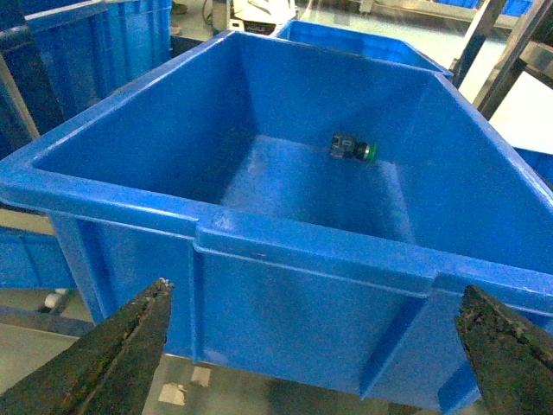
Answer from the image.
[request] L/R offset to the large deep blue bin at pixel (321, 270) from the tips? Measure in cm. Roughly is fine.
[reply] 1 right
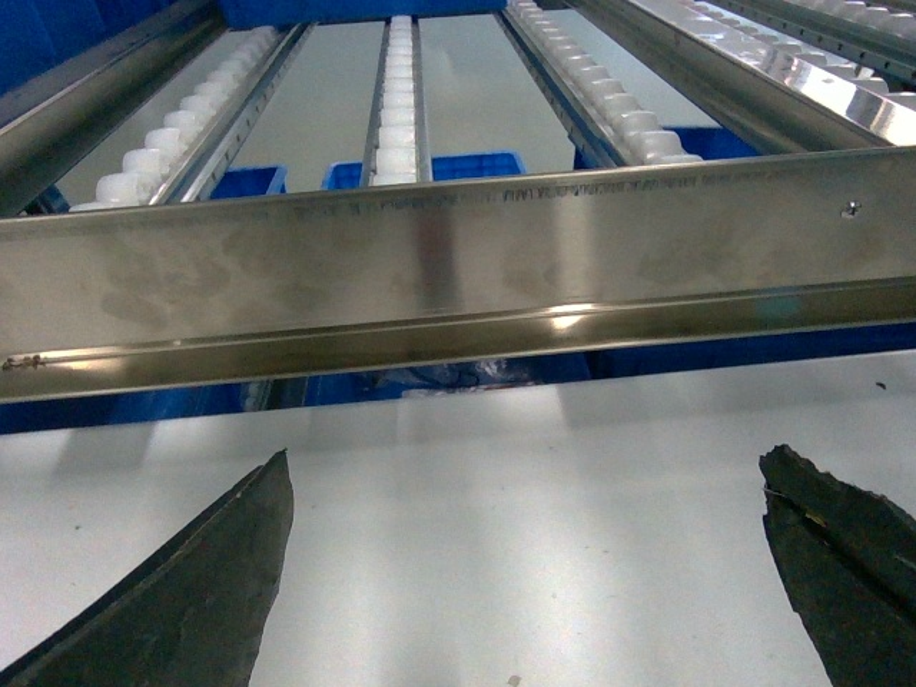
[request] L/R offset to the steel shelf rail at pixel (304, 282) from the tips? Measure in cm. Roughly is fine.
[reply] 8 left
